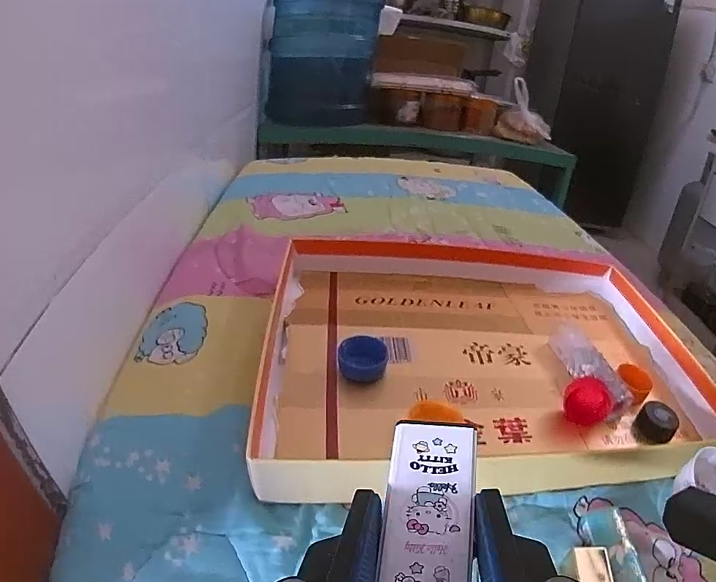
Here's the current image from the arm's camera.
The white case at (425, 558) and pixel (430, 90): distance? 1.149 m.
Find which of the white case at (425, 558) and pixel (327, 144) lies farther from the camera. Pixel (327, 144).
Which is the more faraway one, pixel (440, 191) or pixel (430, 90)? Pixel (430, 90).
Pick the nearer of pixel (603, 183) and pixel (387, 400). Pixel (387, 400).
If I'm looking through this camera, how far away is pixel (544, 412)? 0.253 m.
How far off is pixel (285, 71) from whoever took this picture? 1.007 m.
